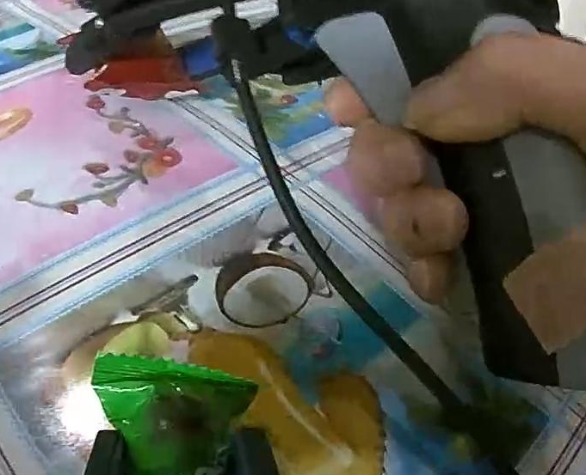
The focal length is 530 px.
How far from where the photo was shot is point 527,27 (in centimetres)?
11.6

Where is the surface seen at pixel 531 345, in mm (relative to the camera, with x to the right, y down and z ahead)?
(56, 23, 113)

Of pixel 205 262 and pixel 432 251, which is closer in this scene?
pixel 432 251

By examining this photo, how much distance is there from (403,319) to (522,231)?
0.066 meters

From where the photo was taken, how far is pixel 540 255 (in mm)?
111

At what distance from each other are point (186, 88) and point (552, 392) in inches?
7.34

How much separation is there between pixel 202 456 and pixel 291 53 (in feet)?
0.451

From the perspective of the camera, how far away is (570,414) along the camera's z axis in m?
0.152

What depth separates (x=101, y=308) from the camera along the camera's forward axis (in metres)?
0.156

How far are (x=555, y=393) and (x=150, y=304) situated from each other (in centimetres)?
13.7

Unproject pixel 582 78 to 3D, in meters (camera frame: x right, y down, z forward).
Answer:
(0.064, -0.035, 0.099)

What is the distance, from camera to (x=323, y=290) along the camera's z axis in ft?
0.576

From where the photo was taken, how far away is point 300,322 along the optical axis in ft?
0.541

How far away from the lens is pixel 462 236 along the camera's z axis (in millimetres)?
120

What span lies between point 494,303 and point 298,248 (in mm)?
83

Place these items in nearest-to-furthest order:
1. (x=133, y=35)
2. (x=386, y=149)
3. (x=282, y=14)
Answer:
(x=386, y=149) < (x=282, y=14) < (x=133, y=35)

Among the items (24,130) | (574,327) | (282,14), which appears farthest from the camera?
(24,130)

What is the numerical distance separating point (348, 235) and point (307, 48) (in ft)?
0.226

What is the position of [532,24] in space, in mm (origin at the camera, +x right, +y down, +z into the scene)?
(63, -55, 118)

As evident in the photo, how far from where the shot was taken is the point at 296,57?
0.185m

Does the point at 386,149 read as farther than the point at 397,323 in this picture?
No

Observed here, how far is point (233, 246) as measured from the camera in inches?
7.25

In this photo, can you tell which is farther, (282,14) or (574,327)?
(282,14)
